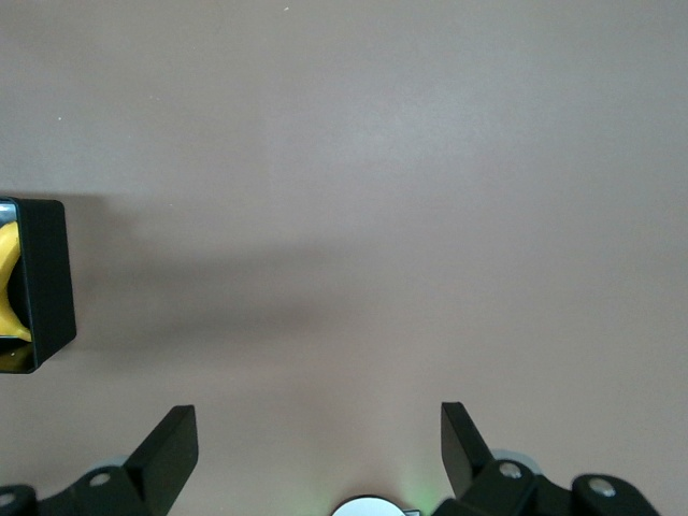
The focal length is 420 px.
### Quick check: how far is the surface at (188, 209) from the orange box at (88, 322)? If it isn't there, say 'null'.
null

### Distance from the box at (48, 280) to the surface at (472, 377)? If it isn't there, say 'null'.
around 65.1 cm

